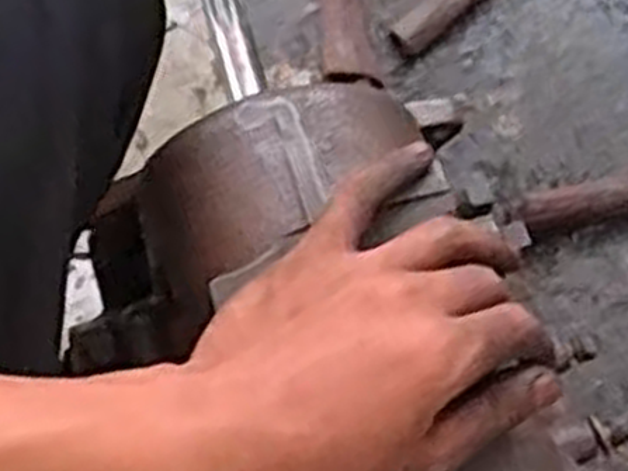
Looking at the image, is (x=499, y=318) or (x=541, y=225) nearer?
(x=499, y=318)

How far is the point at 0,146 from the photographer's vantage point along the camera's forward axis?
0.37 m

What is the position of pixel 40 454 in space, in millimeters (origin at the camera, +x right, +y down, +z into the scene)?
(-79, 63, 327)

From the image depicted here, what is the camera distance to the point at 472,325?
383mm

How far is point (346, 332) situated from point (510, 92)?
1.111 ft

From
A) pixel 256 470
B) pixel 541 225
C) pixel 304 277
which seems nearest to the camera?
pixel 256 470

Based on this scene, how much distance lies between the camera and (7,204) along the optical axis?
14.66 inches

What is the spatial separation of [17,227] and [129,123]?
7.5 cm

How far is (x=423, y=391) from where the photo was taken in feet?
1.20

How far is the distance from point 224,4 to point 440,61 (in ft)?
0.48

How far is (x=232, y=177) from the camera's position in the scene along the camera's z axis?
17.17 inches

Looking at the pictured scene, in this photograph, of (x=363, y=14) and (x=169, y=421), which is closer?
(x=169, y=421)

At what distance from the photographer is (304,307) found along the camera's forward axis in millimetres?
386

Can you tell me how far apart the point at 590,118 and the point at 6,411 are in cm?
44.0

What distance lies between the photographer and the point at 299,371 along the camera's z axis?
371 mm

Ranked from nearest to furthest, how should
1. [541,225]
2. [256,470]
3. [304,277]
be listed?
[256,470]
[304,277]
[541,225]

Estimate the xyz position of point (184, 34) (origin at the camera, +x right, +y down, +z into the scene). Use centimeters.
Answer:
(-7.9, -12.3, 68.1)

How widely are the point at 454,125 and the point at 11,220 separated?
0.738 feet

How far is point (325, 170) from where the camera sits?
43.2cm

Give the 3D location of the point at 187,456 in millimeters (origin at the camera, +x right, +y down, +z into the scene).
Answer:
(-39, 68, 350)

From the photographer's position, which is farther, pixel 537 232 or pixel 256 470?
pixel 537 232

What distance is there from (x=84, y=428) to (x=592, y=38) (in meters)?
0.46

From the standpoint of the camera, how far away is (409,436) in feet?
1.23
